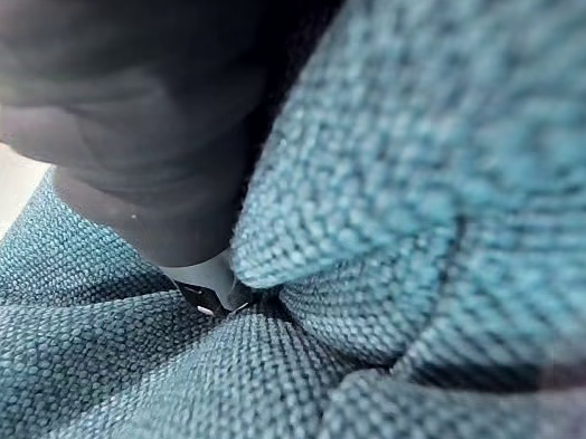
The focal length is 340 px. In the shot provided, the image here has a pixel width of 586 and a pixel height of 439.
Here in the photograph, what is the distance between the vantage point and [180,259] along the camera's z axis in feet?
0.223

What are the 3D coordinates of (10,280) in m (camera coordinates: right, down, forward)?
(-0.075, 0.016, 0.086)

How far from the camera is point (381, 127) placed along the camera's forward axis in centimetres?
3.3

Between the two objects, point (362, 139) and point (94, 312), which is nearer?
point (362, 139)

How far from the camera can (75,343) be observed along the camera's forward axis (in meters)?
0.076

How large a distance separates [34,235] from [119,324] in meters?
0.032

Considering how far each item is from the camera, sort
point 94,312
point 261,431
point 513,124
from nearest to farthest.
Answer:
point 513,124, point 261,431, point 94,312

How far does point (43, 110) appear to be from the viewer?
1.73 inches

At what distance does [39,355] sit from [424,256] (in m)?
0.083

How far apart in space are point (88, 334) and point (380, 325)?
2.76 inches

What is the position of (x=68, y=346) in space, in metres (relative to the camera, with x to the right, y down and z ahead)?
(-0.051, 0.029, 0.075)

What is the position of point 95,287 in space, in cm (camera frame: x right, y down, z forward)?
(-5.1, 1.7, 8.4)

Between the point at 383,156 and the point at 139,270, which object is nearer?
the point at 383,156

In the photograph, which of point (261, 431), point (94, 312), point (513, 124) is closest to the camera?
point (513, 124)

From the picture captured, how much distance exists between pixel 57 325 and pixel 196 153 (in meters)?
0.062

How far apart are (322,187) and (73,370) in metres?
0.073

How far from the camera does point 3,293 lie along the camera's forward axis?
0.086 m

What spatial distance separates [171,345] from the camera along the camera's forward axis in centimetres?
8.0

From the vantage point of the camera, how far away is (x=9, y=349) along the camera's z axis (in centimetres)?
7.2

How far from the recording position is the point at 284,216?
4.4 centimetres

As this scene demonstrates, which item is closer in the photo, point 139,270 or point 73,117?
point 73,117

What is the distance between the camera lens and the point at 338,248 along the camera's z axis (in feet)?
0.129

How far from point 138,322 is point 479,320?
0.259ft
